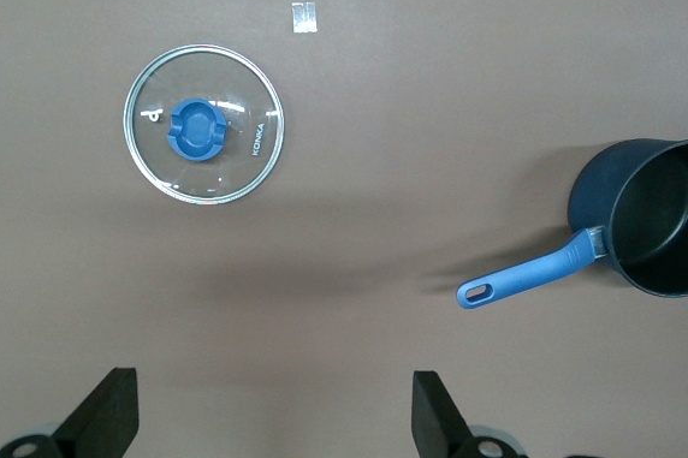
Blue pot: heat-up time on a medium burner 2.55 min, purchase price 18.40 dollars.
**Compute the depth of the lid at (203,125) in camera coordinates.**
Estimated at 18.3 inches.

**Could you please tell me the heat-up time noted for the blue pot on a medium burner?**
The noted heat-up time for the blue pot is 2.55 min.

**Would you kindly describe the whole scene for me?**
A round clear lid with a blue knob lies at the upper left of a plain greyish-brown surface, and a dark blue pot with a lighter blue handle is partly cut off at the right edge. A small shiny rectangular patch is near the top, and two dark gripper fingers reach in from the bottom.

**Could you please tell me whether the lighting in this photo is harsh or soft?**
Fairly soft, with diffuse shadows.

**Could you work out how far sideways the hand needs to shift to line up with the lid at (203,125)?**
For the lid at (203,125): 3.7 inches to the left.

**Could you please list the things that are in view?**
There is a clear lid with a blue knob, a blue pot with a handle, a small shiny rectangular patch and two dark gripper fingers on or above a plain surface.

